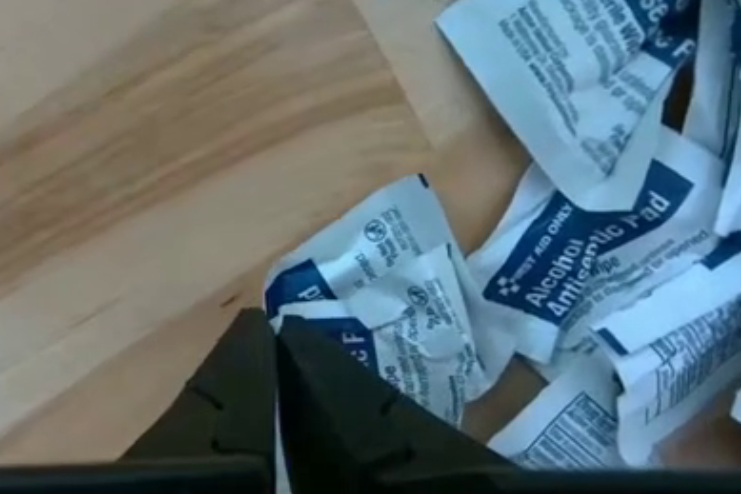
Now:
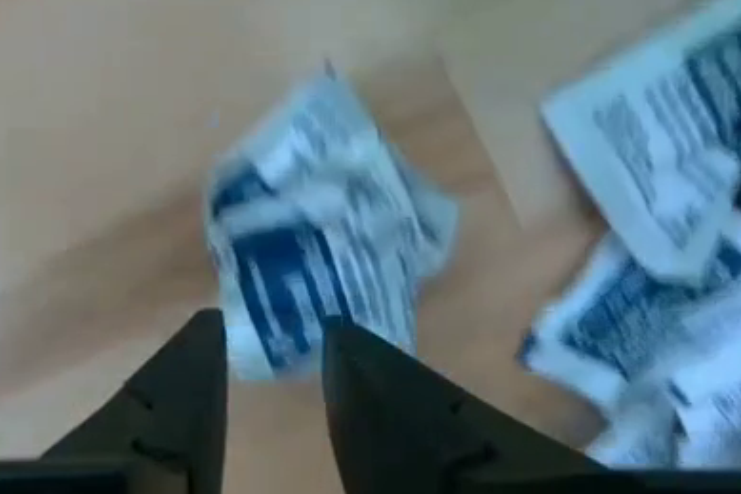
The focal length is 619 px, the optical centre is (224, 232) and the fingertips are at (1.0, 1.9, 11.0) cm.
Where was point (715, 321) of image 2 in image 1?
[652, 256]
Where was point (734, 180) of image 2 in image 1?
[665, 91]
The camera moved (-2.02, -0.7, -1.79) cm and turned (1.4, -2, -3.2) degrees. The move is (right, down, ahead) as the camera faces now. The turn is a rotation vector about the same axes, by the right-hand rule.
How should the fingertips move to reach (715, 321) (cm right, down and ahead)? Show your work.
Same point in image 1: (652, 256)
Lens distortion: small
With the camera's turn undone = (652, 256) rotated by (-1.4, 2, 3.2) degrees = (683, 297)
Disparity in x = 683 - 715 = -32 px
Pixels from centre = 683 - 224 = 459 px
Depth = (focal length · move right - pixels from centre · move ahead) / disparity = (619 · (-2.02) - 459 · (-1.79)) / (-32) = (-1250.38 - (-821.61)) / (-32) = -428.77 / (-32) = 13.4 cm
Right of the camera ≈ 10.8 cm
Down from the camera ≈ 2.0 cm
Offset = (right, down, depth) - fingertips = (10.8, 2.0, 13.4) - (1.0, 1.9, 11.0) = (9.8, 0.1, 2.4) cm
Between the fingers? no
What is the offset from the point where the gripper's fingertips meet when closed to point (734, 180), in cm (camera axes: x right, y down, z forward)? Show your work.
Same point in image 1: (665, 91)
Lens distortion: small
With the camera's turn undone = (665, 91) rotated by (-1.4, 2, 3.2) degrees = (703, 129)
Disparity in y = 129 - 180 = -51 px
Pixels from centre = 129 - 232 = -103 px
Depth = (focal length · move down - pixels from centre · move ahead) / disparity = (619 · (-0.7) - (-103) · (-1.79)) / (-51) = (-433.3 - 184.37) / (-51) = -617.67 / (-51) = 12.1 cm
Right of the camera = (x - centre x) · depth / focal length = (734 - 224) · 12.1 / 619 = 10.0 cm
Down from the camera = (y - centre y) · depth / focal length = (180 - 232) · 12.1 / 619 = -1.0 cm
Offset = (right, down, depth) - fingertips = (10.0, -1.0, 12.1) - (1.0, 1.9, 11.0) = (9.0, -2.9, 1.1) cm
Between the fingers? no
